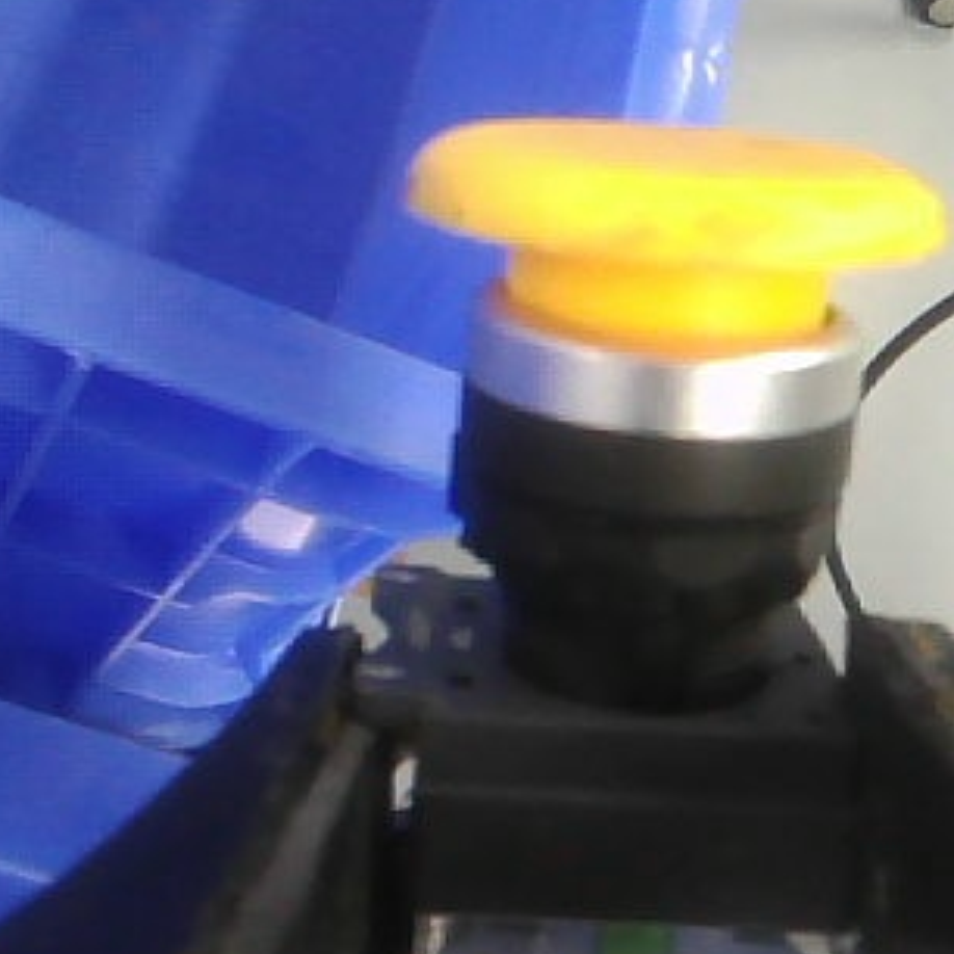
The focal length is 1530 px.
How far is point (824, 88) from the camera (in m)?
1.414
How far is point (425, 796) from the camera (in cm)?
10.2
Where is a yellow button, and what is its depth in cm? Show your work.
Position in the image: (659, 235)
Opposite edges: (431, 220), (919, 255)
Apparent size = sqrt((919 - 431)**2 + (255 - 220)**2) = 489 px
Physical size ~ 3.3 cm
Distance from the camera = focal length * physical size / apparent size = 1530 * 3.3 / 489 = 10.3 cm
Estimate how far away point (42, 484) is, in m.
0.210
